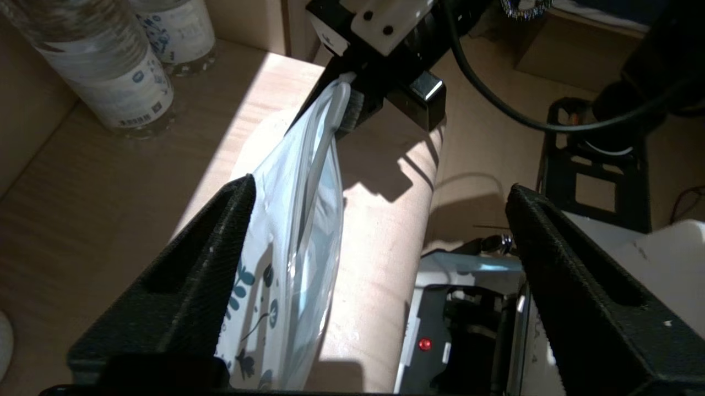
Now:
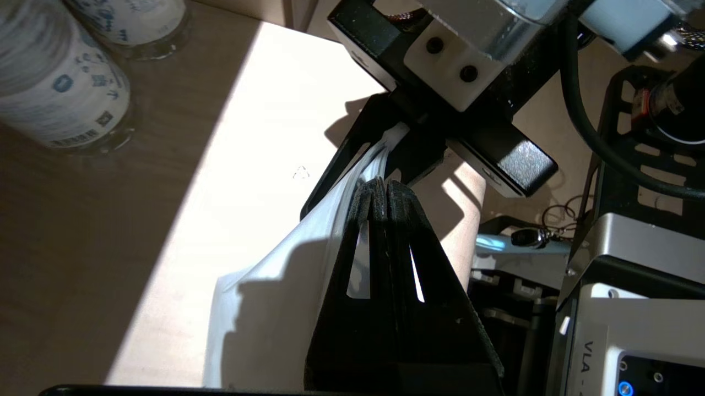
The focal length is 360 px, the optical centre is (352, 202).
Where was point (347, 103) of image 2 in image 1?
hidden
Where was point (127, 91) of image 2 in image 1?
[172, 91]
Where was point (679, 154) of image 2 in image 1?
[607, 164]
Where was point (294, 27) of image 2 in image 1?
[292, 56]
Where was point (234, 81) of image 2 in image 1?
[247, 91]
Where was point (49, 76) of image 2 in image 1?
[131, 70]
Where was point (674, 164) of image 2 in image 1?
[604, 172]
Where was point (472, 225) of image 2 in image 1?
[423, 195]
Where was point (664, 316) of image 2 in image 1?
hidden
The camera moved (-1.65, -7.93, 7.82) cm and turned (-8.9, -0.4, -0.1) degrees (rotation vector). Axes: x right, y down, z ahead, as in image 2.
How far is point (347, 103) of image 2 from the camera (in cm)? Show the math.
In image 1: hidden, so can't triangulate
Depth by eye ~ 27.3 cm
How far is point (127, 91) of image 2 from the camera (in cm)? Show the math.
In image 1: (172, 91)
Lens distortion: small
Corrected for the turn = (172, 91) rotated by (8.9, 0.4, 0.1) degrees = (164, 26)
Disparity in y = 26 - 91 = -65 px
Pixels from centre = 26 - 202 = -176 px
Depth = (focal length * move down - pixels from centre * move ahead) / disparity = (360 * (-7.93) - (-176) * 7.82) / (-65) = (-2854.8 - (-1376.32)) / (-65) = -1478.48 / (-65) = 22.7 cm
